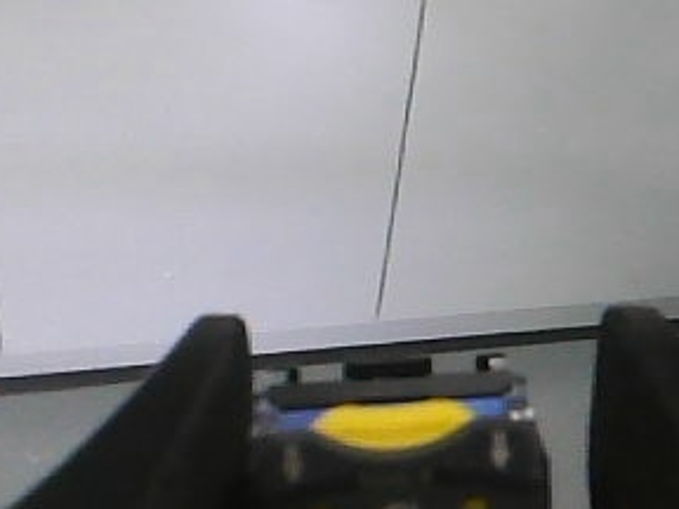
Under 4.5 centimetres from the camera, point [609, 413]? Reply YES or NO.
NO

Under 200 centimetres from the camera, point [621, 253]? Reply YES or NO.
YES

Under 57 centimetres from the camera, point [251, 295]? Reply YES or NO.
NO

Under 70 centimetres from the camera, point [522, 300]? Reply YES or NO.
NO

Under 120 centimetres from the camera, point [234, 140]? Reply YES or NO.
YES

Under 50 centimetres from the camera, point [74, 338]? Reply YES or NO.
NO

